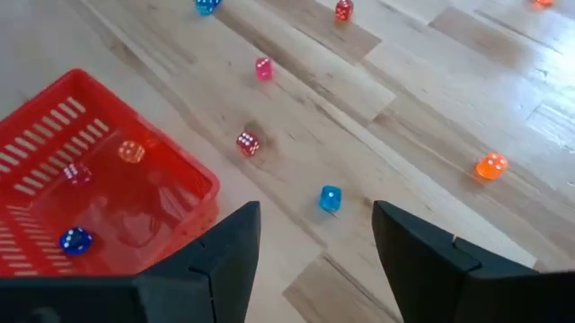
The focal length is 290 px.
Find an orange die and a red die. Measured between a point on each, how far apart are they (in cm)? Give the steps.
Orange die: pixel (491, 166), depth ≈ 20.4 cm
Red die: pixel (248, 144), depth ≈ 22.3 cm
Gap in the image plane ≈ 17.6 cm
Depth gap = 22.3 − 20.4 = 1.9 cm
Total distance = √(gap in the image plane² + depth gap²) = √(17.6² + 1.9²) = 17.7 cm
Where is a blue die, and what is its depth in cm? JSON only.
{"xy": [330, 197], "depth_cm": 19.9}
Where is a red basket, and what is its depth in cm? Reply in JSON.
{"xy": [145, 206], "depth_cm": 21.8}
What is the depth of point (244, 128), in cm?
24.6
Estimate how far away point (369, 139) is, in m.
0.233
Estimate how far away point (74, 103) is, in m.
0.217
